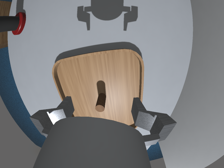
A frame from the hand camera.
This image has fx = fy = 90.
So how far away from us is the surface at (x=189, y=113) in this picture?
36.5 cm
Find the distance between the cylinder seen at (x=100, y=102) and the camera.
20.8 cm
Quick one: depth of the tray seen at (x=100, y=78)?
23.0 cm
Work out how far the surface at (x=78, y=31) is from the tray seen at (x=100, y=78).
13.8 cm
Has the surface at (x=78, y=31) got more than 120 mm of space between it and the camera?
yes
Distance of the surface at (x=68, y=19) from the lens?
16.3 cm
